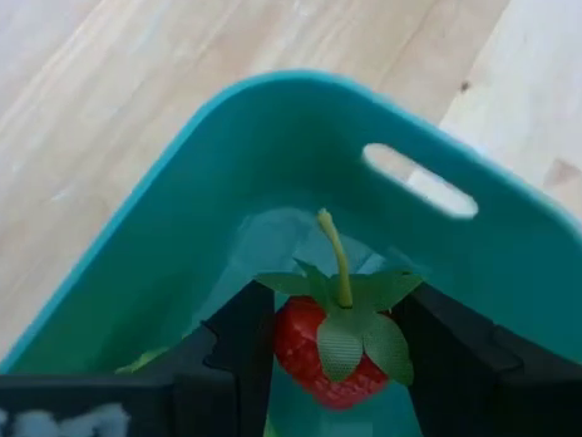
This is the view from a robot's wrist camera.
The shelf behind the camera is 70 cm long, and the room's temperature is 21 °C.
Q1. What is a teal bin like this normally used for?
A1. It is normally used for holding and carrying things.

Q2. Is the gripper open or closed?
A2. Closed around an object

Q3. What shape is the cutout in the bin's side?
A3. A long rounded slot

Q4. I want to know how far the glossy red strawberry near <322, 350> is from the camera. Answer in a sentence.
A4. The glossy red strawberry near <322, 350> sits 88 mm from the camera.

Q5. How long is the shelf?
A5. The shelf is 70 cm long.

